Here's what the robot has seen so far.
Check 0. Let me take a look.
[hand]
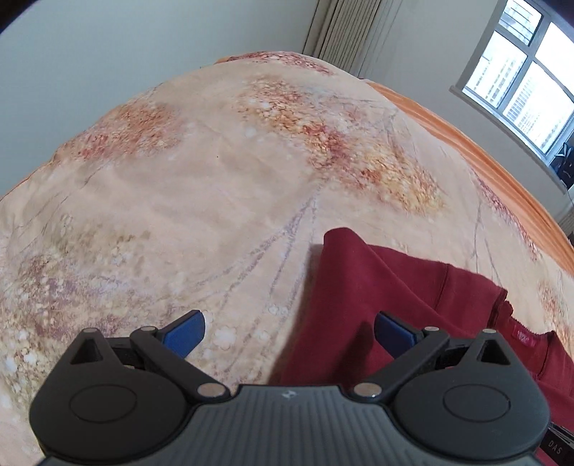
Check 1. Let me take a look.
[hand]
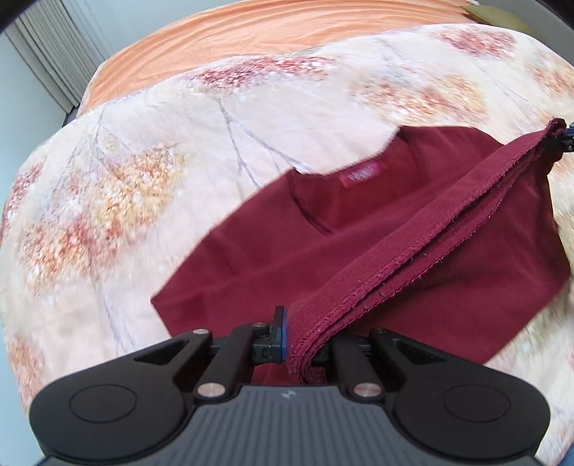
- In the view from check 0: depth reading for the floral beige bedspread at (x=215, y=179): 9.3 inches
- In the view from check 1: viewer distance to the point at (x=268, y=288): 9.9 inches
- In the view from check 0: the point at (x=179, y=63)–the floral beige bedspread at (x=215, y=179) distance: 52.0 inches
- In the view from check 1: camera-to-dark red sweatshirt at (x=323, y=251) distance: 10.1 inches
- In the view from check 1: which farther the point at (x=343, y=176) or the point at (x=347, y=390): The point at (x=343, y=176)
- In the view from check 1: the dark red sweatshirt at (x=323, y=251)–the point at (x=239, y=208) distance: 3.7 inches
